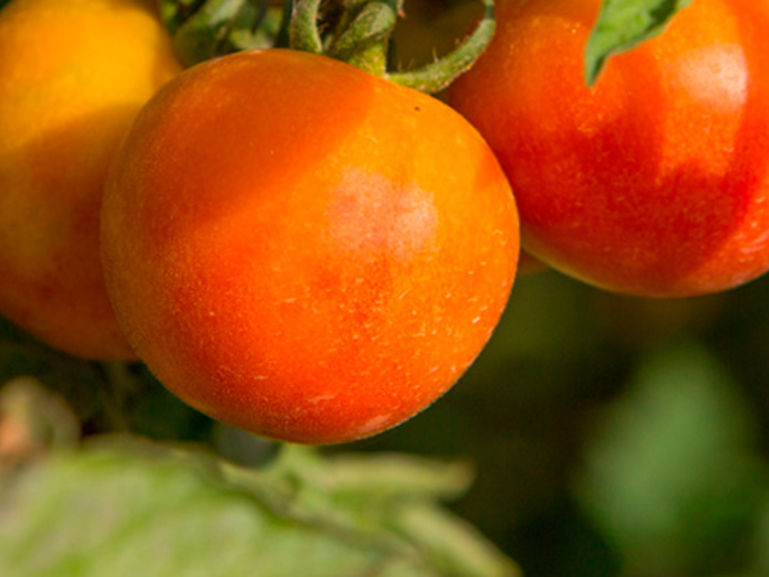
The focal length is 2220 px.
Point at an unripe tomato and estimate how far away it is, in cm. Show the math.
Pixel: (303, 244)
Edge pixels: (108, 181), (503, 306)
Span in the image = sqrt((503 - 108)^2 + (306 - 181)^2) = 414 px
Real span ≈ 5.8 cm
Distance = focal length * real span / span in the image = 2220 * 5.8 / 414 = 31.1 cm
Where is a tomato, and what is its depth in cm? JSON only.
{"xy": [676, 121], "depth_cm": 32.1}
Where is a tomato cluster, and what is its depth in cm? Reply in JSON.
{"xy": [328, 154], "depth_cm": 31.0}
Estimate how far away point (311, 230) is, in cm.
30.8
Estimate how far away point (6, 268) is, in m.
0.346
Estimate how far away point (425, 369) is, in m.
0.319
